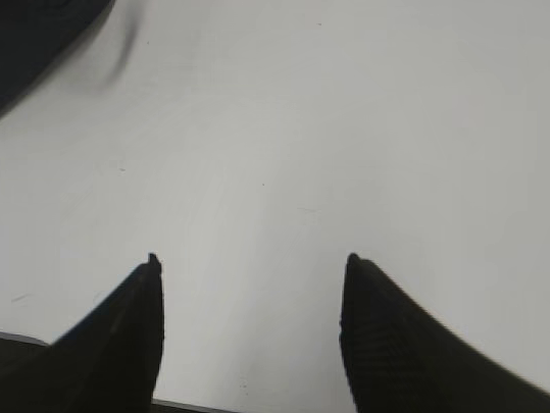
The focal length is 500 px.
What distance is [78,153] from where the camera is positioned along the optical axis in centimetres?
41.5

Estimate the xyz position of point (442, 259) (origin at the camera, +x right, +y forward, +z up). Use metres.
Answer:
(0.124, 0.379, -0.039)

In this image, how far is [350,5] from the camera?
1.752ft

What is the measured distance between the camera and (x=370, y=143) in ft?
1.427

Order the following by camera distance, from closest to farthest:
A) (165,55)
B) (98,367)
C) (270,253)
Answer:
(98,367) < (270,253) < (165,55)

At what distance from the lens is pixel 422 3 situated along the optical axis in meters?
0.540

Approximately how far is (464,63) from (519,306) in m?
0.247

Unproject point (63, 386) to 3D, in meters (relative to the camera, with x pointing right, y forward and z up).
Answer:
(-0.030, 0.071, -0.025)

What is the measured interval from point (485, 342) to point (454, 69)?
265 mm

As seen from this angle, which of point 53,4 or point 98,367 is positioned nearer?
point 98,367

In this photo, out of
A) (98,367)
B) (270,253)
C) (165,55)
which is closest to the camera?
(98,367)

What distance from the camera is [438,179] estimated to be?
0.417m

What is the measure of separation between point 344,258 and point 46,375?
314mm

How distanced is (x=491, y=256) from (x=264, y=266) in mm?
169

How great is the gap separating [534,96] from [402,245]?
21.4cm

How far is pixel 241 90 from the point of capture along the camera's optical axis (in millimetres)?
463

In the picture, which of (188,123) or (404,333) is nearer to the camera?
(404,333)

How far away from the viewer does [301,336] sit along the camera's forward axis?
0.343m

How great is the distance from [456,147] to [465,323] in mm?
157

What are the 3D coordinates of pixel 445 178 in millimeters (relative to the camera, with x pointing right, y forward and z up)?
(140, 418, 23)

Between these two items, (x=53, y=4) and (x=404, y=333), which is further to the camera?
(x=53, y=4)

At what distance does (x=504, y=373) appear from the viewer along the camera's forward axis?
0.077m

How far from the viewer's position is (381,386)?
0.315ft
